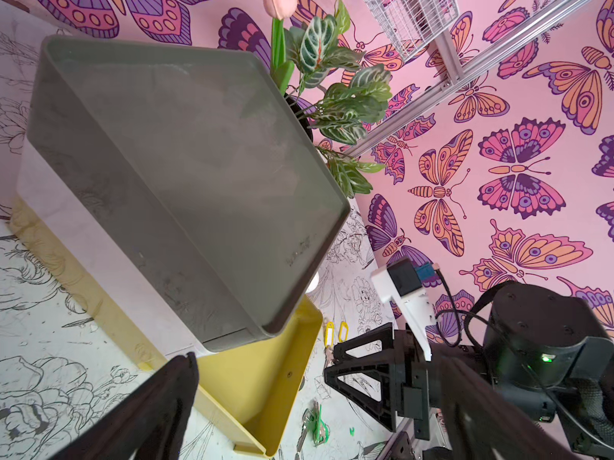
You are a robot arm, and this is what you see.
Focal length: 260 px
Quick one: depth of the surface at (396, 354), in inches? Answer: 9.7
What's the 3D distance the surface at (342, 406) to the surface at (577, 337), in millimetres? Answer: 393
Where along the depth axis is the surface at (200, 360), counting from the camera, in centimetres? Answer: 32.5
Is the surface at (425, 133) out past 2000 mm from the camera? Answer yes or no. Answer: No
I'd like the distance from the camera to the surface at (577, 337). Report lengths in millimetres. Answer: 178
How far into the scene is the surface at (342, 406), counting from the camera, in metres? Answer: 0.471
